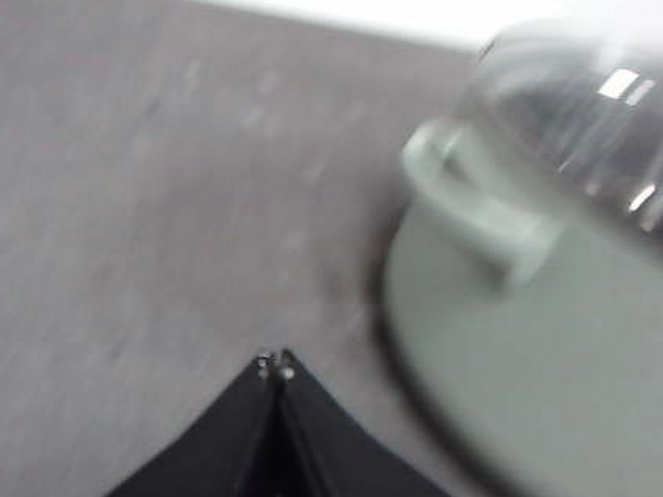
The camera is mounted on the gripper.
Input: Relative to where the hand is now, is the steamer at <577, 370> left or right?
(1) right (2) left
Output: (1)
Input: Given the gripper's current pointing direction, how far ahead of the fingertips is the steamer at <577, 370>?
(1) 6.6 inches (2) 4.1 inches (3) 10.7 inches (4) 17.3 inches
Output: (2)
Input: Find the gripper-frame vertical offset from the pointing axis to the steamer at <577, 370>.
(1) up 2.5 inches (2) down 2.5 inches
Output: (2)
